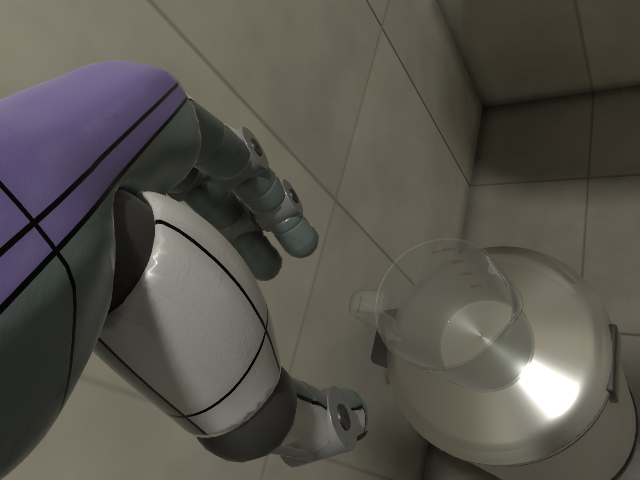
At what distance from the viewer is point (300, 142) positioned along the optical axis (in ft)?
2.114

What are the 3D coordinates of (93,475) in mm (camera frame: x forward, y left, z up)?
(414, 170, -177)

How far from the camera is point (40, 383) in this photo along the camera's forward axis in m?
0.066

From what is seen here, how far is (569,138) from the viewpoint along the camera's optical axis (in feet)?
3.582

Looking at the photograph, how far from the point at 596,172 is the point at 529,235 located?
170 mm

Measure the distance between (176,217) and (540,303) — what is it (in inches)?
22.07

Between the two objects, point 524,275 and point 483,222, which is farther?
point 483,222

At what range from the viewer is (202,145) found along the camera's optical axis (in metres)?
0.149

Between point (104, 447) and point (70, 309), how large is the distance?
40.7cm

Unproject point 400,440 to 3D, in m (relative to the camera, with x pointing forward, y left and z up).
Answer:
(0.861, -0.126, -0.313)

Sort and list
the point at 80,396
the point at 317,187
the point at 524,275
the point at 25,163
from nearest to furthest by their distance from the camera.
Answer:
1. the point at 25,163
2. the point at 80,396
3. the point at 524,275
4. the point at 317,187

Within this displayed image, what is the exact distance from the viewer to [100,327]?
0.079 metres

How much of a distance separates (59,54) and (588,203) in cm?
91.8

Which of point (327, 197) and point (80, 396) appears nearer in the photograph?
point (80, 396)

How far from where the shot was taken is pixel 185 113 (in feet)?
0.405

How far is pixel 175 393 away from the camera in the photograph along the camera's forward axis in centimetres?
9.6

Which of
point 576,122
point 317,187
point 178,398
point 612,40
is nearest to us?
point 178,398

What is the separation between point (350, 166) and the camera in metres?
0.741

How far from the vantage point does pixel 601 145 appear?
1051 millimetres

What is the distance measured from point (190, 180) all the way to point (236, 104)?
39.2cm

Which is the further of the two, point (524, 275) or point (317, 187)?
point (317, 187)

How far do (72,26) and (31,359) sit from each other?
40.9cm

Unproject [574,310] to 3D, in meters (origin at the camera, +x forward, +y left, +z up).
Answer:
(0.571, -0.263, -0.073)
